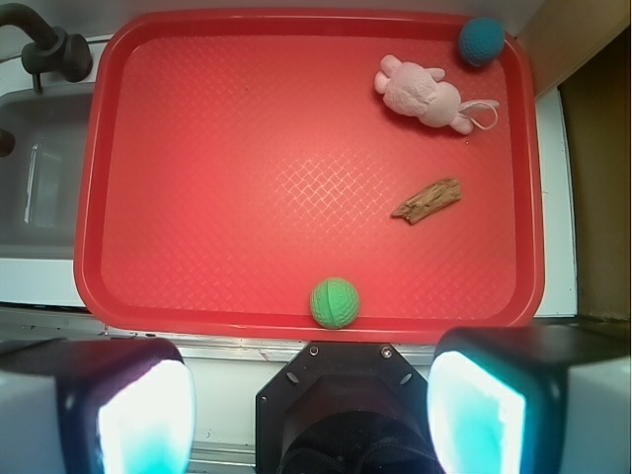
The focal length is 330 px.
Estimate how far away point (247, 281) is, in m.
0.288
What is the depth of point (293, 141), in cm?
29.8
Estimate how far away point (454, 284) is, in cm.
28.3
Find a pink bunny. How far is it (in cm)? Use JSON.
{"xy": [423, 93], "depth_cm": 26.0}
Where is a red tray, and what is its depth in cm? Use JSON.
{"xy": [109, 148], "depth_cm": 30.4}
